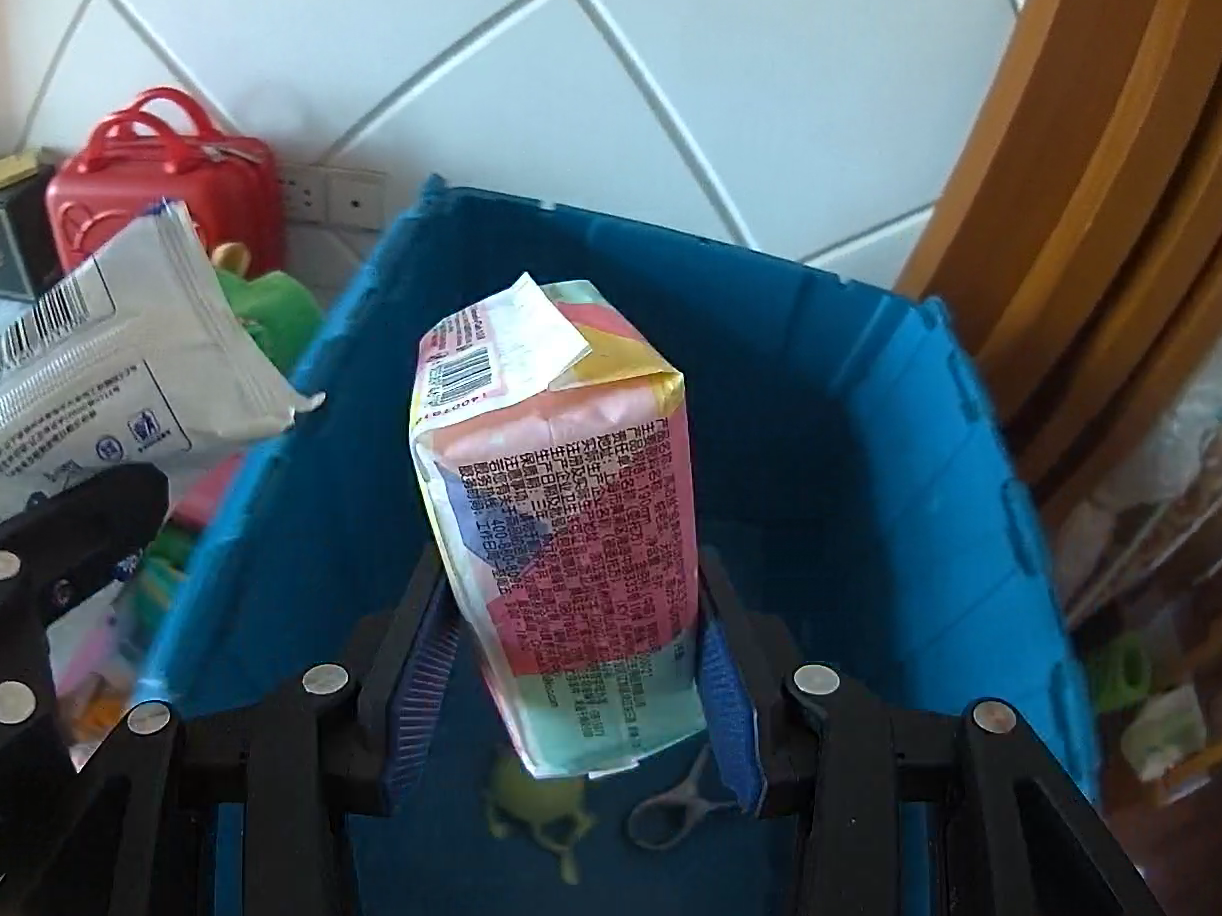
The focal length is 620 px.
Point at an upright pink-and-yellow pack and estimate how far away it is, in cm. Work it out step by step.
Position in the image: (575, 518)
Opposite edges: (433, 536), (695, 515)
Size in pixels = √((695 − 433)² + (536 − 515)²) = 263 px
True size ≈ 4.1 cm
Depth = focal length × true size ÷ size in pixels = 620 × 4.1 ÷ 263 = 9.7 cm
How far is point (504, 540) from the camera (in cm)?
9.0
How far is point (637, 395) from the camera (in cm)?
8.5
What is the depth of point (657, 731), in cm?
10.9
